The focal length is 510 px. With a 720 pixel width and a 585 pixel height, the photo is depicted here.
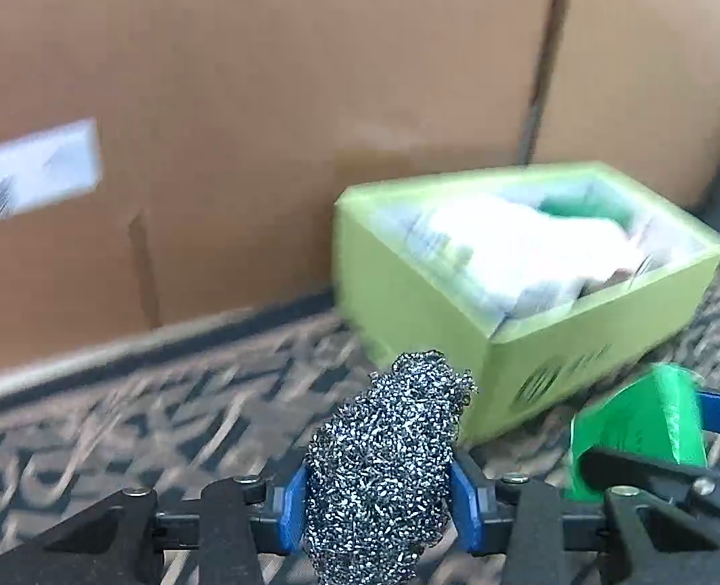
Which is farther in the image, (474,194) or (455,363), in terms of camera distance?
(474,194)

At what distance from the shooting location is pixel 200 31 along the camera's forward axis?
262 millimetres

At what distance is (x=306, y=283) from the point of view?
39.7 cm

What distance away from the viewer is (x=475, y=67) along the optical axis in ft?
1.205

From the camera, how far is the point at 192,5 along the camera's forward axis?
250 mm

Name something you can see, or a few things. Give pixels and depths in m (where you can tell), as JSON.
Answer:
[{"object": "patterned tabletop", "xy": [17, 473], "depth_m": 0.217}, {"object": "scourer", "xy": [385, 476], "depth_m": 0.121}, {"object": "green box", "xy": [523, 311]}]

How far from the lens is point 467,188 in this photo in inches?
15.12

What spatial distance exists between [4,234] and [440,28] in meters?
0.329

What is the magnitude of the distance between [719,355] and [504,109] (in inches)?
11.33

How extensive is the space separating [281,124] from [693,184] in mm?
589

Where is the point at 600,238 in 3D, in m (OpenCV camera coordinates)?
(0.177, -0.043, 0.343)

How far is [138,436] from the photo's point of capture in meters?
0.254

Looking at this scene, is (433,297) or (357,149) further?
(357,149)

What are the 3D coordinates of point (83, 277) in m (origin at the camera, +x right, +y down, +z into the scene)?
(-0.186, -0.014, 0.304)

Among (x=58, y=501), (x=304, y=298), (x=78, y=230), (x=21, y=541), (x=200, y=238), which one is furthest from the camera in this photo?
(x=304, y=298)

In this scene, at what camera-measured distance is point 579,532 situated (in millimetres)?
82

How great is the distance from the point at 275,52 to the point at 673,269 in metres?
0.299

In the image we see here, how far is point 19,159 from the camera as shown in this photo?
0.799 feet
